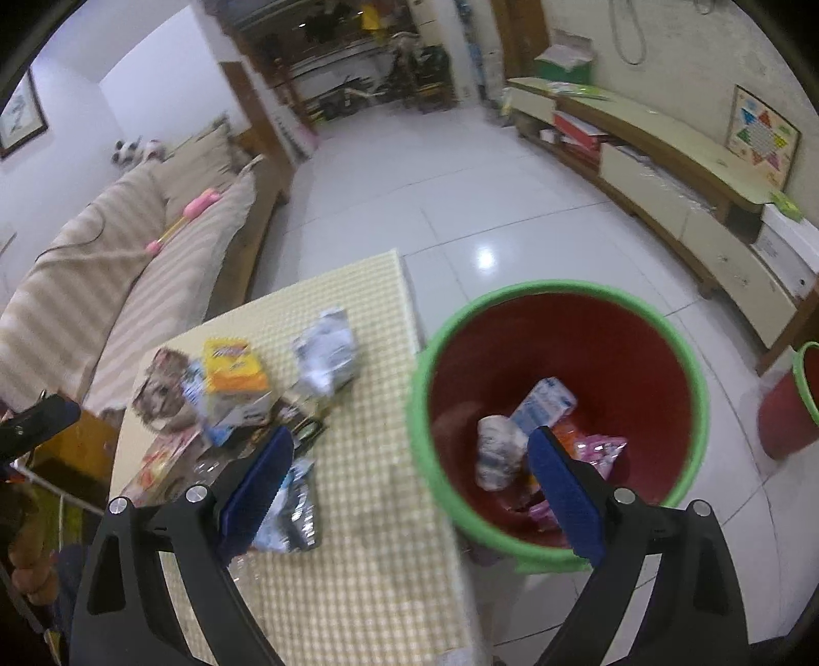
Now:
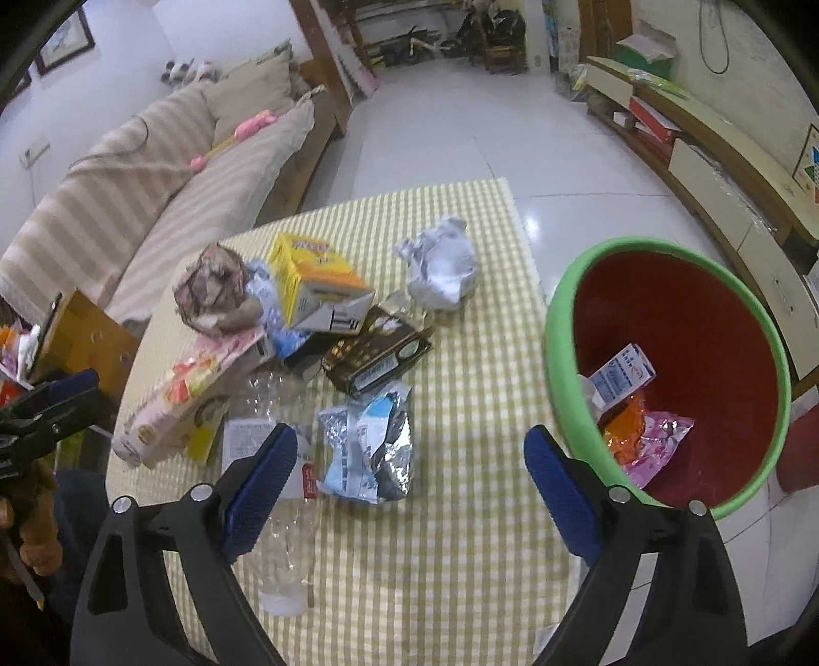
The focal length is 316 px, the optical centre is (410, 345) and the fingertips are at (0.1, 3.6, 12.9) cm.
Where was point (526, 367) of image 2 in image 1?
[403, 434]
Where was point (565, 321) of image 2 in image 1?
[420, 396]
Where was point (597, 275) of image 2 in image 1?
[467, 336]
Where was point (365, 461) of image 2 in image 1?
[278, 522]
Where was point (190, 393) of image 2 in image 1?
[154, 479]
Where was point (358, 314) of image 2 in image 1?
[263, 409]
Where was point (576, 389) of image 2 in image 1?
[428, 456]
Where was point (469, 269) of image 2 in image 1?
[346, 357]
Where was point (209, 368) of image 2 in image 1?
[165, 459]
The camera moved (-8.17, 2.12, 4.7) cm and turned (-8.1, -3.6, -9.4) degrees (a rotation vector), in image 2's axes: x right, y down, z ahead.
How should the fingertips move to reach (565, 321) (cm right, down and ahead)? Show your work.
Match in image 1: (420, 396)
Lens distortion: too large to triangulate
Depth by eye ≈ 18.5 cm
Right of the camera ≈ 10.0 cm
Down from the camera ≈ -1.6 cm
Offset = (right, down, depth) - fingertips = (10.0, -1.6, 18.5) - (0.1, 3.6, 12.9) = (9.9, -5.2, 5.6) cm
If I closed now, would that point be between the fingertips? no
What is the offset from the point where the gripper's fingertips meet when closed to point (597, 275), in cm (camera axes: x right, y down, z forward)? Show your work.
Match in image 1: (467, 336)
Lens distortion: too large to triangulate
Depth by eye ≈ 22.1 cm
Right of the camera ≈ 15.3 cm
Down from the camera ≈ -5.8 cm
Offset = (right, down, depth) - fingertips = (15.3, -5.8, 22.1) - (0.1, 3.6, 12.9) = (15.2, -9.4, 9.2) cm
If I closed now, would that point be between the fingertips? no
